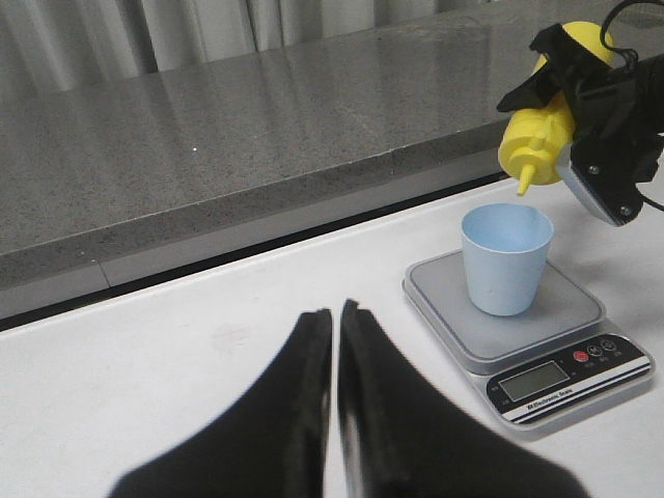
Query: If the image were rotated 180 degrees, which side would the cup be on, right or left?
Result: left
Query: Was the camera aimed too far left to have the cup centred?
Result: yes
